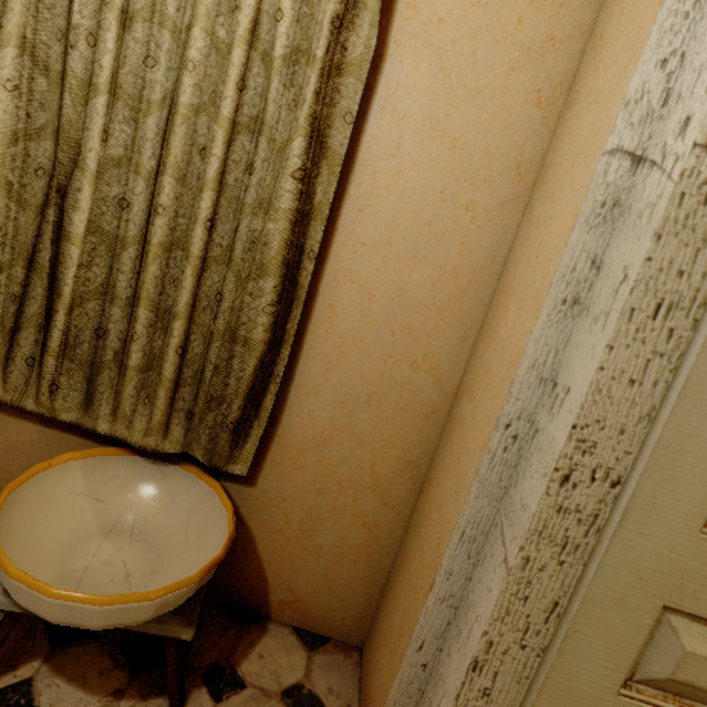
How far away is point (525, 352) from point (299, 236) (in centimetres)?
79

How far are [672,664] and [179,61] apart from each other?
6.27ft

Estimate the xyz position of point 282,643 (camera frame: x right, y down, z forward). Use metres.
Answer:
(-0.28, 1.10, 1.99)

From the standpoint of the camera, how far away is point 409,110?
4.96 ft

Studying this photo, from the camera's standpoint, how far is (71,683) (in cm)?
162

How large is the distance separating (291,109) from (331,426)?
109 centimetres

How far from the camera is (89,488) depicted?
1757mm

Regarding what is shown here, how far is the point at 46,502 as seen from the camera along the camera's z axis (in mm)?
1628

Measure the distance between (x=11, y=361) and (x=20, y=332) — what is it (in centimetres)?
11

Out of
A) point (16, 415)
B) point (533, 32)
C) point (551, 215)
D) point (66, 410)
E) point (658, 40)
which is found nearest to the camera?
point (658, 40)

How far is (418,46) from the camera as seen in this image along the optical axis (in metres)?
1.46

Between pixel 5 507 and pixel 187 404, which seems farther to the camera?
pixel 187 404

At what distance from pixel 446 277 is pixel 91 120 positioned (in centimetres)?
124

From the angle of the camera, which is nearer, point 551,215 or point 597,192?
point 597,192

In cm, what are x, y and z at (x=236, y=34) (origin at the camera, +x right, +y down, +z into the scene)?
(-35, -96, 138)

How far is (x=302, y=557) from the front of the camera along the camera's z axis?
199 centimetres

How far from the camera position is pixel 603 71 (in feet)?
4.05

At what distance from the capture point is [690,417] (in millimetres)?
851

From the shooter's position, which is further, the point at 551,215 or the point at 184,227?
the point at 184,227

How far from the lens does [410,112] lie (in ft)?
4.97

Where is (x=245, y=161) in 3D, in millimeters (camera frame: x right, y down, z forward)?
(-347, -621, 1514)

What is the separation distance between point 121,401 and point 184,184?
2.60 ft

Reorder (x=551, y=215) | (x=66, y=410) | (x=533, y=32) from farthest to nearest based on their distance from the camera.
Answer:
1. (x=66, y=410)
2. (x=533, y=32)
3. (x=551, y=215)
